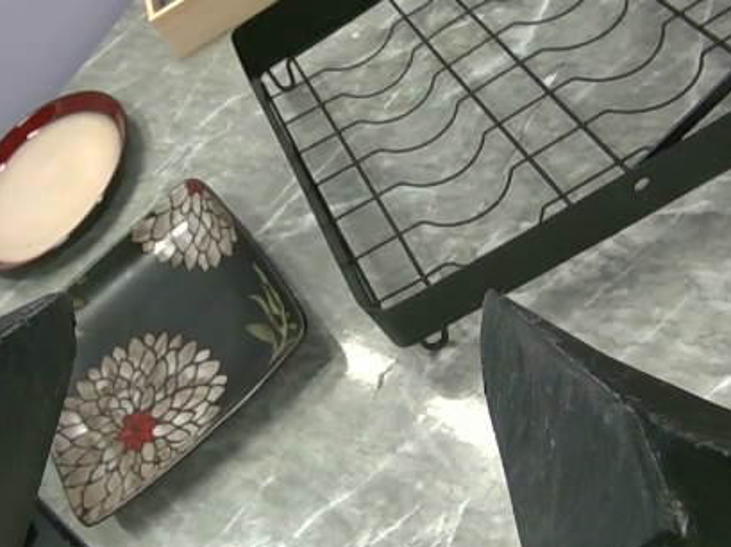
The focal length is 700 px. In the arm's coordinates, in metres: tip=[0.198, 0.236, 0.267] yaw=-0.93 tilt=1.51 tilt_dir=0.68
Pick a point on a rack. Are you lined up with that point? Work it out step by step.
Rack: pixel (576, 40)
Going straight down, the gripper lands at: (541, 545)
Gap right in the picture ~ 0.085 m
Gap up in the picture ~ 0.308 m
Picture right, in the arm's axes = (cos(yaw), sin(yaw)) = (cos(-0.93), sin(-0.93)) = (0.598, -0.802)
Picture up, in the arm's axes = (-sin(yaw), cos(yaw)) = (0.802, 0.598)
Move = gap right * picture right + gap up * picture up = 0.085 * (0.598, -0.802) + 0.308 * (0.802, 0.598) = (0.298, 0.116) m
New position = tip + move = (0.198, 0.236) + (0.298, 0.116) = (0.496, 0.352) m
Length of the move = sqrt(0.298**2 + 0.116**2) = 0.320 m
Lined up (within 0.02 m)? 0.320 >= 0.02, so no
